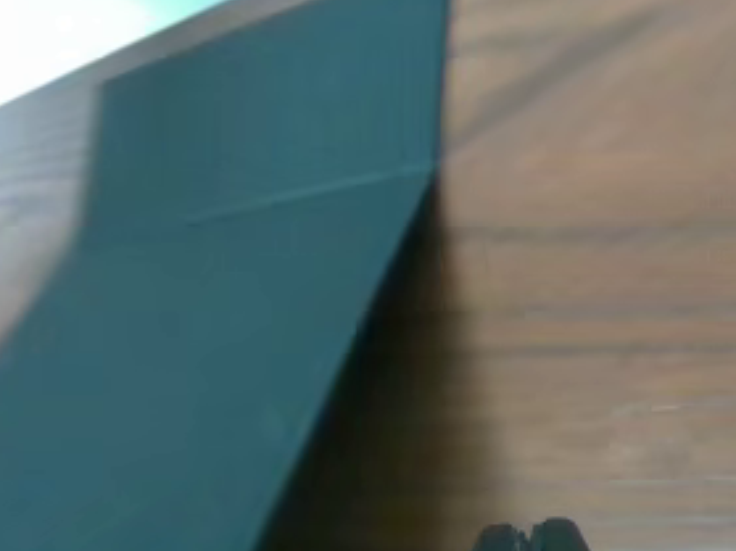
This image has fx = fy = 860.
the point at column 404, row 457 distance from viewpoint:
24 cm
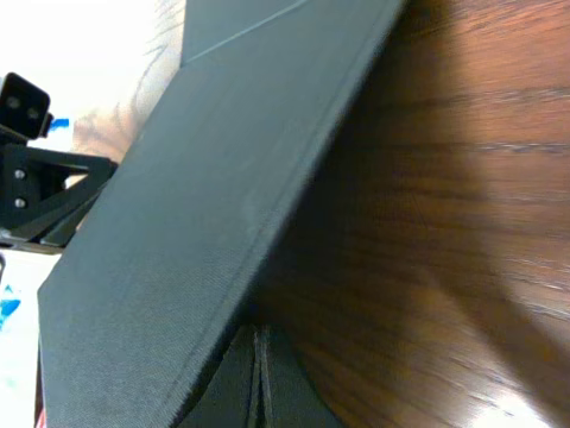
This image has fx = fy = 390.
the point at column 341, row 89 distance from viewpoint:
10 cm
